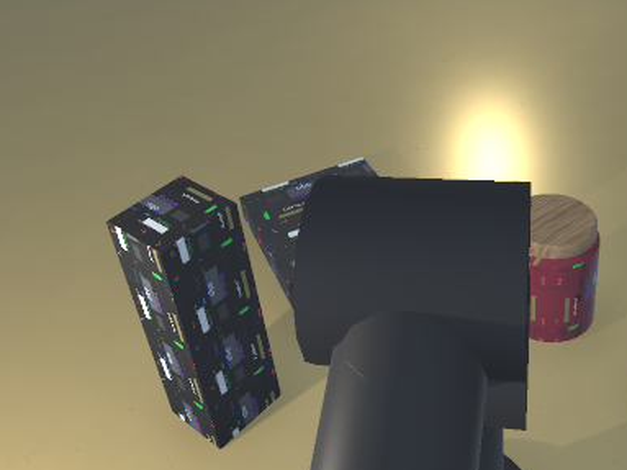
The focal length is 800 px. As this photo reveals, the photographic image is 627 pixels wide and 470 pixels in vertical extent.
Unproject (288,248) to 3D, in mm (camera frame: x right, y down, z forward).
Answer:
(-25, 13, 836)

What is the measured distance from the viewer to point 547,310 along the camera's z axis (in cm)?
69.2

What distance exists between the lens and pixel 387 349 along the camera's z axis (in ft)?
1.061

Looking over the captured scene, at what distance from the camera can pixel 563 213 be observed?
682 millimetres

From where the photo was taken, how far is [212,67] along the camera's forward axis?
4.130 feet

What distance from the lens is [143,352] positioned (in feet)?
2.586

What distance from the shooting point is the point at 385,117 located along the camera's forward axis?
107.1cm

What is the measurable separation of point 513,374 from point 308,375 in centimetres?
41.5

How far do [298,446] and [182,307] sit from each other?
0.560ft

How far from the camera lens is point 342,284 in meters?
0.334

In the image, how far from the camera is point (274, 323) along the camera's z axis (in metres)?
0.794

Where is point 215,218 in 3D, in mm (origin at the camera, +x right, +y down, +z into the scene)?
(-70, -13, 582)
